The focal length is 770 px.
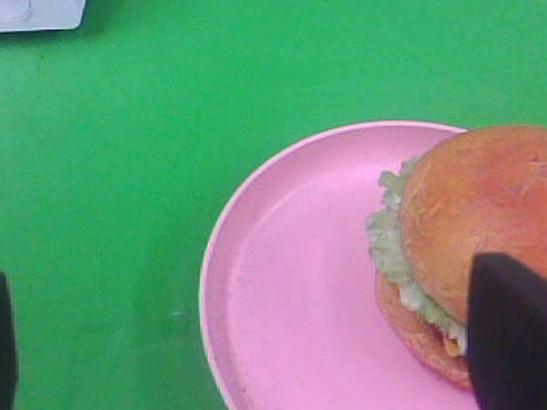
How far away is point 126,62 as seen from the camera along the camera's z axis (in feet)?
1.617

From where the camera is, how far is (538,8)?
0.529 metres

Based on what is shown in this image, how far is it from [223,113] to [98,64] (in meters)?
0.095

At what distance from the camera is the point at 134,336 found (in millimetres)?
379

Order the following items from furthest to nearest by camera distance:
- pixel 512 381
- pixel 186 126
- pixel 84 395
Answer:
1. pixel 186 126
2. pixel 84 395
3. pixel 512 381

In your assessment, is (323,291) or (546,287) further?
(323,291)

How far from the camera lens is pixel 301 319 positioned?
38.5cm

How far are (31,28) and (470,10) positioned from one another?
29.7cm

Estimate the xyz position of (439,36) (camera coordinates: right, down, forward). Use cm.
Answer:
(11.0, -11.2, 51.0)

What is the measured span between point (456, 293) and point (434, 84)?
0.215 metres

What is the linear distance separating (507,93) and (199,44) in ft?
0.646

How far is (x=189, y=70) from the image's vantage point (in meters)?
0.489

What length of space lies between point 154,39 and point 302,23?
0.101 m

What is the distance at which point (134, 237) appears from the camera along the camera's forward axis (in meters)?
0.412

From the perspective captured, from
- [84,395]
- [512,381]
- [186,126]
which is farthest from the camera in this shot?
[186,126]

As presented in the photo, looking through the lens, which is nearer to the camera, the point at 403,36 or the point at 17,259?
the point at 17,259

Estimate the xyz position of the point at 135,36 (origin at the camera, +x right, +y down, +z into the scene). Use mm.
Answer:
(-93, -113, 508)

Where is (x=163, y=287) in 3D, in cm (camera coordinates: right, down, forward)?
(-5.5, 4.1, 39.5)

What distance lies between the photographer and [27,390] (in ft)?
1.192

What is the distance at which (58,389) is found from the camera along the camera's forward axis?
1.193ft

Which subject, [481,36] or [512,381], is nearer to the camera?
[512,381]

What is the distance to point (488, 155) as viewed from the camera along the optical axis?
1.034 ft

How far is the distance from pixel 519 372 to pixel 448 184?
21.5 cm
